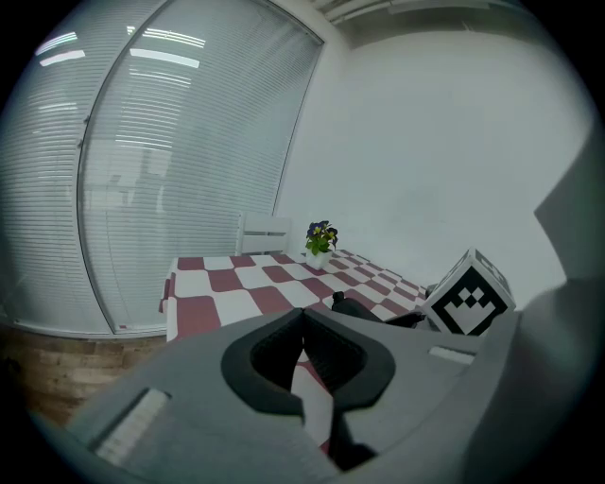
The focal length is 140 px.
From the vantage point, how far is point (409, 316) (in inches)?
7.05

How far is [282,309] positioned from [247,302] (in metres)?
0.07

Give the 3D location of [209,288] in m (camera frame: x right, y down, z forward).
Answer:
(-0.179, 0.092, 0.237)

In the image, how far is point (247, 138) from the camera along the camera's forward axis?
62.5cm

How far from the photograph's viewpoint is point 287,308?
251 millimetres

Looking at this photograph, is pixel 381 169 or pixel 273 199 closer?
pixel 381 169

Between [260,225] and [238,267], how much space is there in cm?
49.7

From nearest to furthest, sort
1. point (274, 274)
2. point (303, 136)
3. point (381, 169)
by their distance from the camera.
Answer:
point (274, 274) → point (381, 169) → point (303, 136)

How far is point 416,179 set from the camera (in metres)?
0.54

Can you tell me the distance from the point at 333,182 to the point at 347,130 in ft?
1.23

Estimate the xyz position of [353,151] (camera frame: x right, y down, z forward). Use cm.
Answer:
(30.6, -54.7, 76.2)

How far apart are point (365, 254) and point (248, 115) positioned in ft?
3.18

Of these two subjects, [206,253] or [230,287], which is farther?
[206,253]

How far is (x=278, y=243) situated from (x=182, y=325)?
0.80 m

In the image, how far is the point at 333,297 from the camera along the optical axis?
0.25 meters

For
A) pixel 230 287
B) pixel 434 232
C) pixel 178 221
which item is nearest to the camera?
pixel 230 287

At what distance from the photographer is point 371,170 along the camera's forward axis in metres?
0.69

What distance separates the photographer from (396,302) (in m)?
0.35

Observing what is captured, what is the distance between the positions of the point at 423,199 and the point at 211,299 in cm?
83.5

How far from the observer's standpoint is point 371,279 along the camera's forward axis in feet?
1.56

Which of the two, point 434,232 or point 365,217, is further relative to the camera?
point 365,217

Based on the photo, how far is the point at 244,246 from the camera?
76.1 cm

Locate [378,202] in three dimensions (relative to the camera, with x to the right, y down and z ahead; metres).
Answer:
(0.394, -0.200, 0.680)
